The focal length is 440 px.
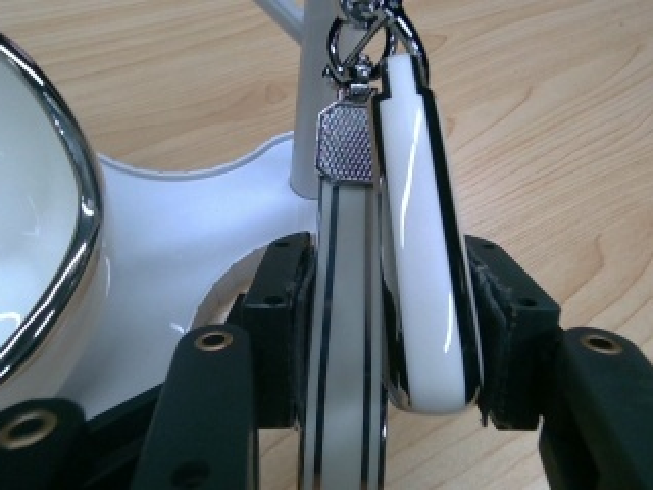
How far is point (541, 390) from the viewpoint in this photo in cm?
7.4

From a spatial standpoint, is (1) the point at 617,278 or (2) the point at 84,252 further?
(1) the point at 617,278

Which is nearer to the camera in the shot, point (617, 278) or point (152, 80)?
point (617, 278)

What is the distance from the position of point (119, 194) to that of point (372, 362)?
14.2 centimetres

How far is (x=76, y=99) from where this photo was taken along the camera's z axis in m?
0.219

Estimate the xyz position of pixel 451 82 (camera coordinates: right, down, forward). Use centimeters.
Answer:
(7.4, -9.5, 25.7)

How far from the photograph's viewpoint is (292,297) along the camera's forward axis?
78 mm

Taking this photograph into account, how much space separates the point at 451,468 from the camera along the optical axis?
5.96 inches

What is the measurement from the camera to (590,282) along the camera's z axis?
196 mm

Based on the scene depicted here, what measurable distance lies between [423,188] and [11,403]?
9.5 cm

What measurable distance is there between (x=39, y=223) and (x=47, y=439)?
0.395 ft

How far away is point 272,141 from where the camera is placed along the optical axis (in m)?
0.201

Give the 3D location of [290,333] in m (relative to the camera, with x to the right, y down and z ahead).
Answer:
(-0.006, 0.015, 0.074)

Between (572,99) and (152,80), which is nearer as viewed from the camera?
(152,80)

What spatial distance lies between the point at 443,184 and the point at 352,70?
3.5cm

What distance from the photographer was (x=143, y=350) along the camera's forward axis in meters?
0.149

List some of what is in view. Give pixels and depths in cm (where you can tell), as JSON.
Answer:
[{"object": "silver swivel clasp", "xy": [360, 41]}, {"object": "white keyring fob", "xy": [425, 246]}, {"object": "flat striped strap", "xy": [347, 337], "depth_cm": 8.4}]

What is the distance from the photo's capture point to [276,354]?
74 millimetres
